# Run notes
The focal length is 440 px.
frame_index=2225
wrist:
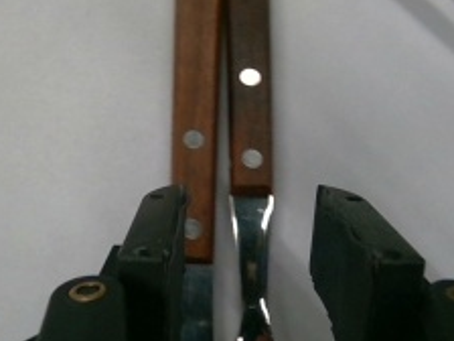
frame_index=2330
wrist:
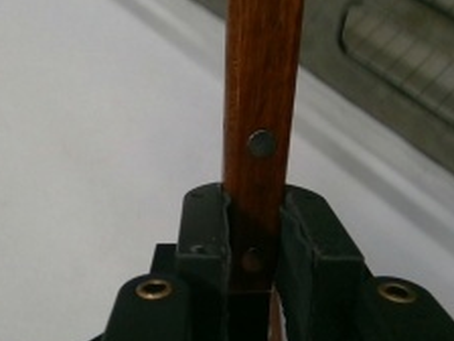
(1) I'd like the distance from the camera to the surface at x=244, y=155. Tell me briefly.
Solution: About 87 millimeters.
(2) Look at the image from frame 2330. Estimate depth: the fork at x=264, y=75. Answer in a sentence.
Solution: The fork at x=264, y=75 sits about 82 millimeters away.
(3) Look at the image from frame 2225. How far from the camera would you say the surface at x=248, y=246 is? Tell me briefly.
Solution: Estimated at 133 millimeters.
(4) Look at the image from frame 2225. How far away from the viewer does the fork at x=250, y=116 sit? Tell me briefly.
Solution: Maybe 138 millimeters.
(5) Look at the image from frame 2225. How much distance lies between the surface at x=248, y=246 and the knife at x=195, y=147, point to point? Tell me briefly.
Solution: approx 34 millimeters
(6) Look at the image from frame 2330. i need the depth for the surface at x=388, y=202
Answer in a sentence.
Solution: I'd say 203 millimeters.
